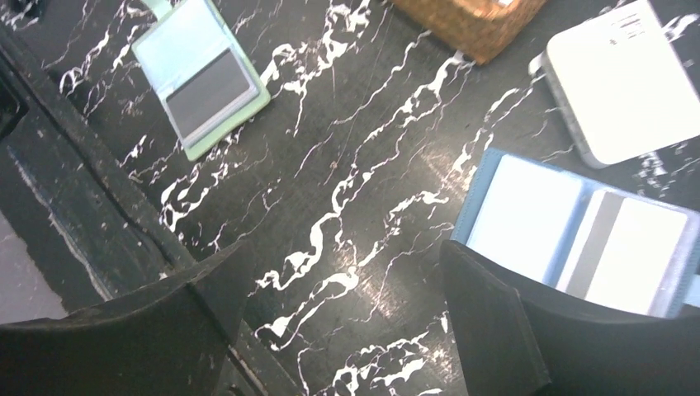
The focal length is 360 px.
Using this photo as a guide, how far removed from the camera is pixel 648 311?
23.6 centimetres

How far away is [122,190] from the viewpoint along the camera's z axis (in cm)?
38.3

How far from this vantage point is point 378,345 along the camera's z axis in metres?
0.300

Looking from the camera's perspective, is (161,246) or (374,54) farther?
(161,246)

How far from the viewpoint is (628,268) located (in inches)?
9.54

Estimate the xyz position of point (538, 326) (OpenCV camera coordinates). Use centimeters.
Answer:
(3.8, 2.5, 7.2)

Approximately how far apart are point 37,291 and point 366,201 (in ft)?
1.278

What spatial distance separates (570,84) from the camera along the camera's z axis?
25.8 cm

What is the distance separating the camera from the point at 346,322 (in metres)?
0.309

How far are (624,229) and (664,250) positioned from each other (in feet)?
0.084

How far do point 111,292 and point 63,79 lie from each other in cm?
25.8

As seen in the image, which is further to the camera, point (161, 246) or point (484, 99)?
point (161, 246)

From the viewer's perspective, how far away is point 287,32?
0.345m

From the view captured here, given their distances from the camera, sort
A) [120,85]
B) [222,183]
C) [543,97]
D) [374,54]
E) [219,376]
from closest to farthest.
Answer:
1. [219,376]
2. [543,97]
3. [374,54]
4. [222,183]
5. [120,85]

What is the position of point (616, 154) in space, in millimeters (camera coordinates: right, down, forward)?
(185, -33, 247)

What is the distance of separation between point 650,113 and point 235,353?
0.384m

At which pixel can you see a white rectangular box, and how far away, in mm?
(627, 78), 249 mm

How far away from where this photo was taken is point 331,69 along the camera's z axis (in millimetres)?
330

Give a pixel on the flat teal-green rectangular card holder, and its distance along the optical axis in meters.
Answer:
(201, 74), 0.353 meters
